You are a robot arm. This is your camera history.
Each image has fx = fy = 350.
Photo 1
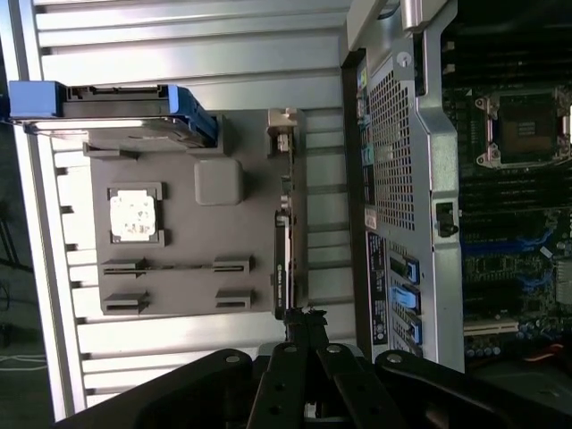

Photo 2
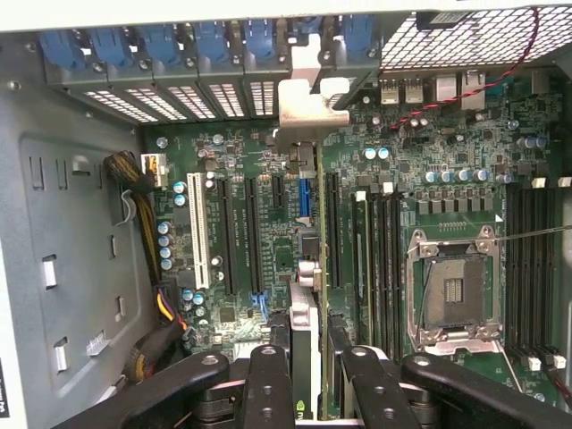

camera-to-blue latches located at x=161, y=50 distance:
14.3 cm
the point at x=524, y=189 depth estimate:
27.1 cm
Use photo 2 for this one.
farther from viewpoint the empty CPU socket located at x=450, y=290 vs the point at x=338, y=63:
The empty CPU socket located at x=450, y=290
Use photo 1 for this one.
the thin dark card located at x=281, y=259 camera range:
29.1 cm
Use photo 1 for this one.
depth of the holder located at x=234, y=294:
35.2 cm
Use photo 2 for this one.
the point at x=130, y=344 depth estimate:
22.6 cm
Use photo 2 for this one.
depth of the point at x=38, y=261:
14.4 cm
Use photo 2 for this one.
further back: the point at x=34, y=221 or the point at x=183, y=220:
The point at x=183, y=220
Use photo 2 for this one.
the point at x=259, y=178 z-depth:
26.8 cm
